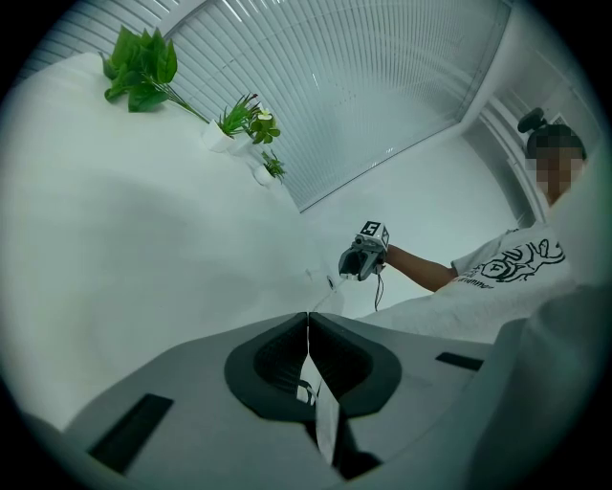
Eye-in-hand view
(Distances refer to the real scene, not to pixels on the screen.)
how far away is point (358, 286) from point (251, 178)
approx. 91.4 cm
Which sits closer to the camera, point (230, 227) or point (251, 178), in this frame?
point (230, 227)
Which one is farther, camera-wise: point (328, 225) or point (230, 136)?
point (328, 225)
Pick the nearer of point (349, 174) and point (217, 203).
point (217, 203)
